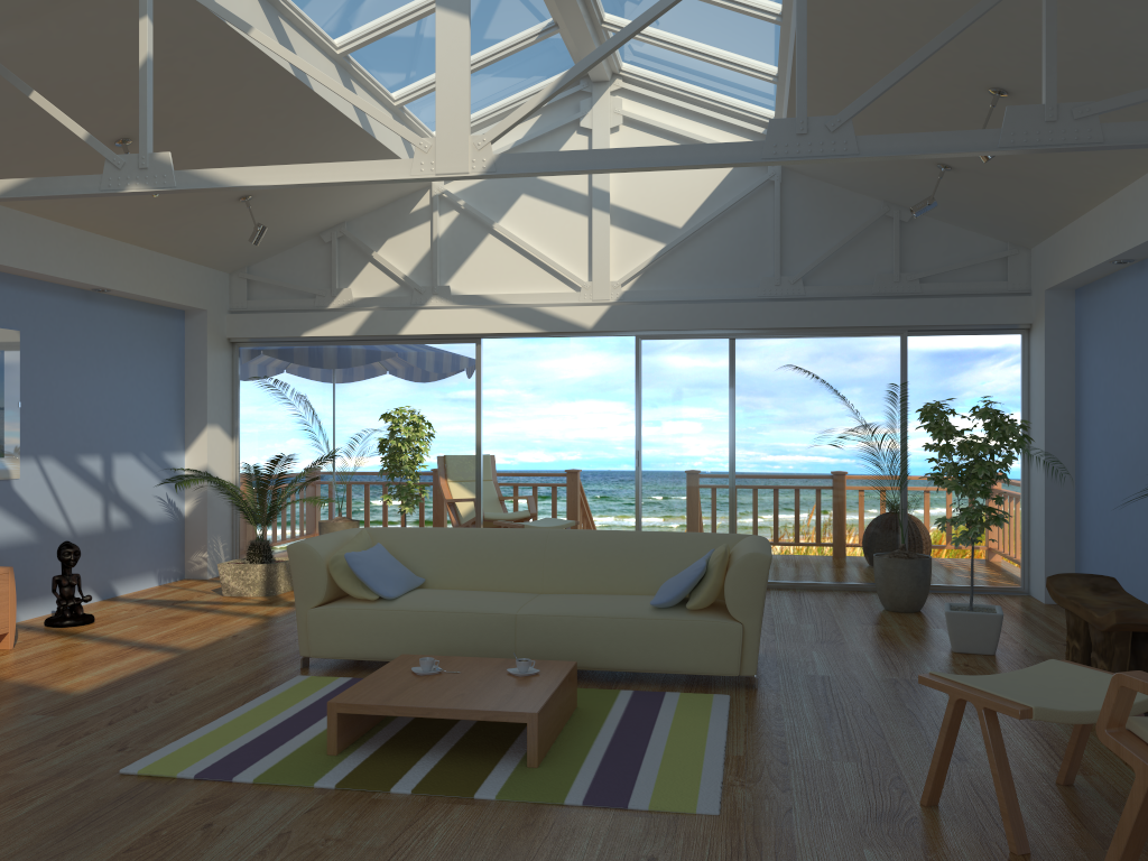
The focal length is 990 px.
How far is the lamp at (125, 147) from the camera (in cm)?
572.9
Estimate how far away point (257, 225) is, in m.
7.045
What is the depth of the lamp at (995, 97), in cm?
490.3
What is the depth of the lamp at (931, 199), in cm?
629.0
